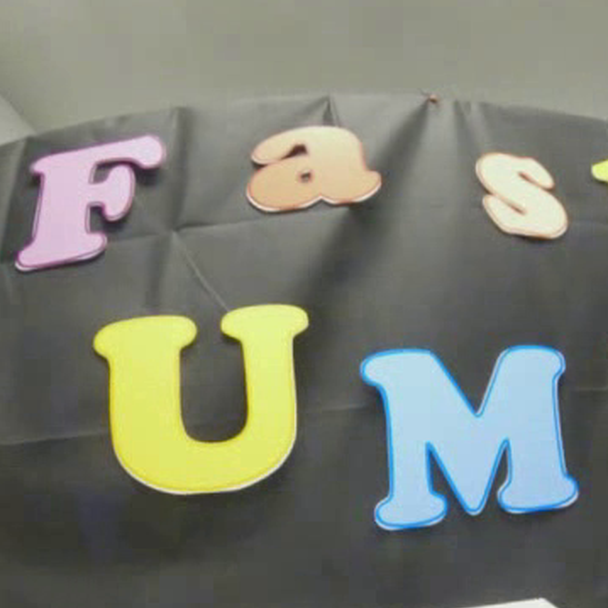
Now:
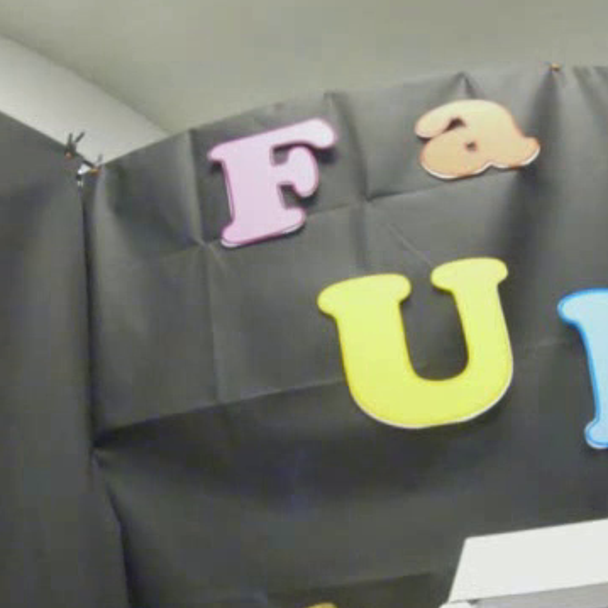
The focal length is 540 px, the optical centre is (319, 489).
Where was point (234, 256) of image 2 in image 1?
[24, 282]
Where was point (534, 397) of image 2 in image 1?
[321, 465]
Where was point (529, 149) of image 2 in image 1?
[368, 185]
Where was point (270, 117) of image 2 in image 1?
[107, 130]
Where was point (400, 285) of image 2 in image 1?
[186, 329]
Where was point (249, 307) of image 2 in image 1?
[26, 340]
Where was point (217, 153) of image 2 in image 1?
[41, 165]
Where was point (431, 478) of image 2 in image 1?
[195, 548]
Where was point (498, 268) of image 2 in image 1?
[299, 318]
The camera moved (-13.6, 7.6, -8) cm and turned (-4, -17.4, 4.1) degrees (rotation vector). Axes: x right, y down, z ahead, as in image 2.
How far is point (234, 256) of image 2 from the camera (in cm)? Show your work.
Match in image 1: (24, 282)
Lens distortion: too large to triangulate
Estimated depth: about 101.5 cm
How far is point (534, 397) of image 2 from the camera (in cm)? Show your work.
Match in image 1: (321, 465)
Lens distortion: too large to triangulate
Estimated depth: about 88.4 cm
